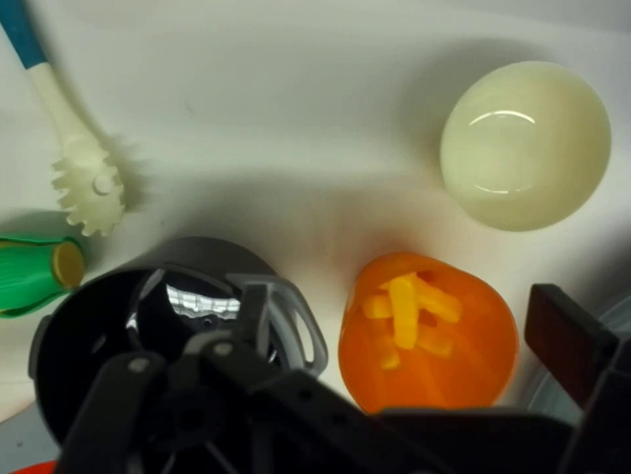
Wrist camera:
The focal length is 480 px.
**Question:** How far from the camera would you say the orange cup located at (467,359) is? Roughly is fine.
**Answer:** 227 millimetres

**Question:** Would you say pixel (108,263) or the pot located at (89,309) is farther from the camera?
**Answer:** Pixel (108,263)

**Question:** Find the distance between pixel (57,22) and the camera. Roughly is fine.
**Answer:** 253 millimetres

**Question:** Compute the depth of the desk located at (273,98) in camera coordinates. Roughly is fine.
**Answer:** 262 millimetres

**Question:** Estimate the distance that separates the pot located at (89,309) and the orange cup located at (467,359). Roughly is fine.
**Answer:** 184 millimetres

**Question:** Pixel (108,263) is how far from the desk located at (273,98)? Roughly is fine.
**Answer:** 137 millimetres

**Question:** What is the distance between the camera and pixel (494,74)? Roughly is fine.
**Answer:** 228 millimetres

